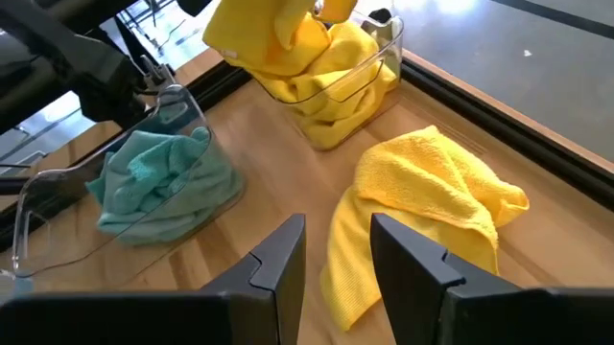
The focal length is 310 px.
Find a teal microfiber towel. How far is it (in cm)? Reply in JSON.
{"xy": [169, 180], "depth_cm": 37.1}
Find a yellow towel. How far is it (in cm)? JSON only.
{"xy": [425, 183], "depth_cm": 32.0}
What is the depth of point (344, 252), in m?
0.313
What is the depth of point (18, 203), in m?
0.496
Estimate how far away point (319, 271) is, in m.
0.336
